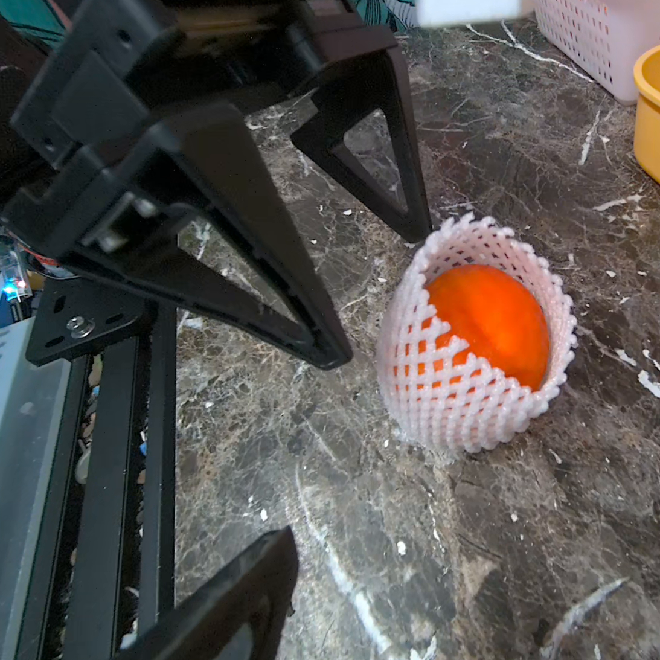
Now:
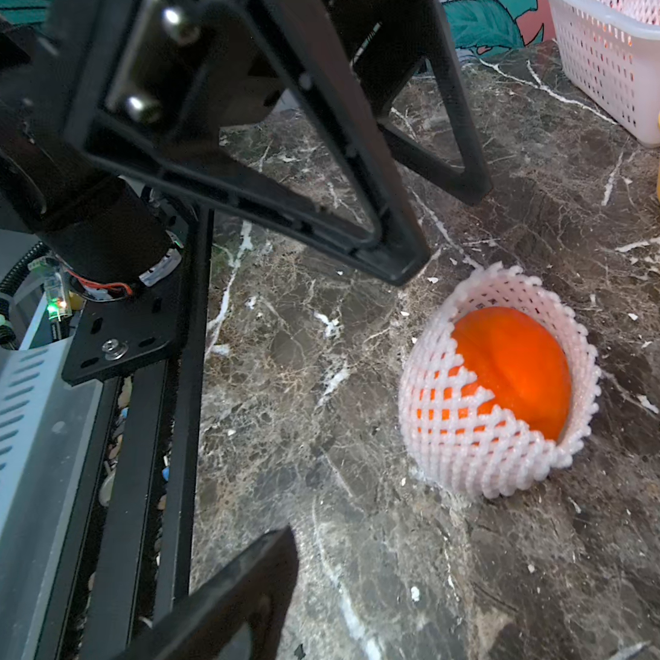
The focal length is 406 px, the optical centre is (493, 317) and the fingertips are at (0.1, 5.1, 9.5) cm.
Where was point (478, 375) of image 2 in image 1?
[452, 325]
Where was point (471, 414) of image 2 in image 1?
[447, 365]
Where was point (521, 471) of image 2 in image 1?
[499, 421]
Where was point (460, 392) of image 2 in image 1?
[434, 343]
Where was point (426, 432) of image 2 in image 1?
[404, 388]
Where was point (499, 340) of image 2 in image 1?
[474, 295]
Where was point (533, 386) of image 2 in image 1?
[510, 339]
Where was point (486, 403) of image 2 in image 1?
[461, 352]
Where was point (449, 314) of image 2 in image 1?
[420, 266]
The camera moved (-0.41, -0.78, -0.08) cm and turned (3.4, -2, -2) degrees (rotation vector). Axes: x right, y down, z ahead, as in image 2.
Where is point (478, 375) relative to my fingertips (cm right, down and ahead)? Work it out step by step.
Same point in image 1: (452, 325)
Lens distortion: small, but non-square pixels can throw off triangulation
Depth by eye ≈ 16.3 cm
Right of the camera = (x − centre x) × depth ÷ focal length = (478 − 493) × 16.3 ÷ 406 = -0.6 cm
Down from the camera = (y − centre y) × depth ÷ focal length = (375 − 317) × 16.3 ÷ 406 = 2.3 cm
From the fingertips = (right, down, depth) − fingertips = (-0.6, 2.3, 16.3) − (0.1, 5.1, 9.5) = (-0.7, -2.8, 6.8) cm
Would closing now pinch that exact spot? no
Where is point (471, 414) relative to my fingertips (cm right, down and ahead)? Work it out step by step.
Same point in image 1: (447, 365)
Lens distortion: small, but non-square pixels can throw off triangulation
Depth by eye ≈ 15.5 cm
Right of the camera ≈ -0.8 cm
Down from the camera ≈ 3.4 cm
From the fingertips = (right, down, depth) − fingertips = (-0.8, 3.4, 15.5) − (0.1, 5.1, 9.5) = (-0.9, -1.7, 6.0) cm
Would closing now pinch that exact spot? no
